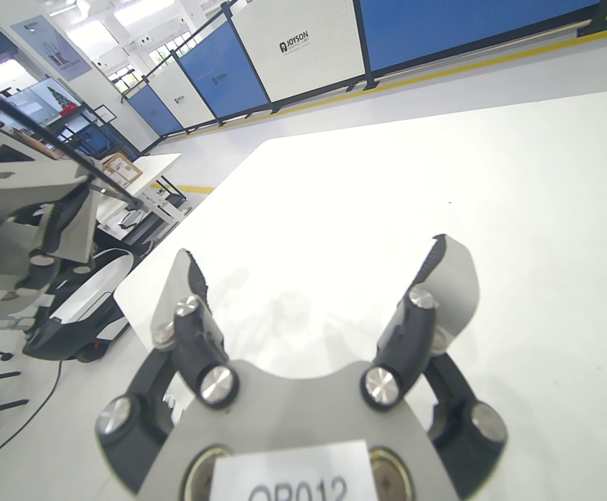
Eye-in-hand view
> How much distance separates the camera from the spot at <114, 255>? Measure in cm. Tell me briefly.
The distance from the camera to the spot at <114, 255> is 123.2 centimeters.
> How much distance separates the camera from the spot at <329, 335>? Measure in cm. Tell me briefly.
The distance from the camera to the spot at <329, 335> is 23.6 centimeters.
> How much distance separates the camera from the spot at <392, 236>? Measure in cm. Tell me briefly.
The distance from the camera to the spot at <392, 236> is 28.2 centimeters.
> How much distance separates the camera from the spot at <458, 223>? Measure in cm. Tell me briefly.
The distance from the camera to the spot at <458, 223> is 25.6 centimeters.
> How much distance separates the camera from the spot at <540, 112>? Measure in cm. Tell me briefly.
The distance from the camera to the spot at <540, 112> is 30.6 centimeters.
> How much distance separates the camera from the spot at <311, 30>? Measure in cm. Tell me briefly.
The distance from the camera to the spot at <311, 30> is 182.4 centimeters.
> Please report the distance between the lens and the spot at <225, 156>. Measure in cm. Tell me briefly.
In this image, the depth of the spot at <225, 156> is roughly 239.0 centimeters.
